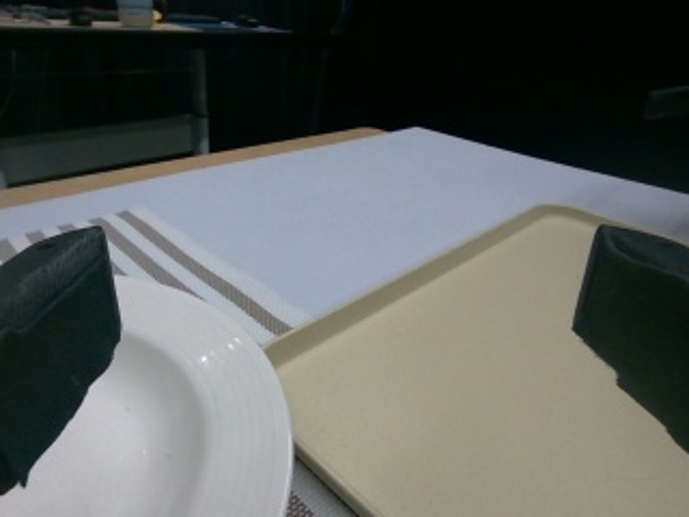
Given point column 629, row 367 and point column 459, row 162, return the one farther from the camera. Comparing how far point column 629, row 367 and point column 459, row 162 are from the camera, the farther is point column 459, row 162.
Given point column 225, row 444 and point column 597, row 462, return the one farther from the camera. Comparing how far point column 225, row 444 and point column 597, row 462 are from the camera, the farther is point column 597, row 462.
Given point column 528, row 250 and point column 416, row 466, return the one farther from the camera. Comparing how far point column 528, row 250 and point column 416, row 466 are from the camera, the farther is point column 528, row 250.
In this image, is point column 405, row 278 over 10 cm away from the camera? yep
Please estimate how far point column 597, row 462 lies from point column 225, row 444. The vector from point column 597, row 462 to point column 225, row 444 has a length of 15.7 cm.
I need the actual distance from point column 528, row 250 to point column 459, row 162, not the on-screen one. Measured point to point, point column 528, row 250 and point column 459, row 162 are 25.7 cm apart.
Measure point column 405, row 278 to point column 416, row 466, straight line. Taking depth into account, point column 405, row 278 and point column 416, row 466 are 13.5 cm apart.
